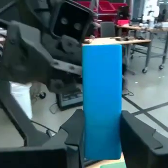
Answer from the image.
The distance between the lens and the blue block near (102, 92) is 9.3 centimetres.
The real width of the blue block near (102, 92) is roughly 2.2 centimetres.
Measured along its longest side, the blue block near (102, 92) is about 6.9 centimetres.
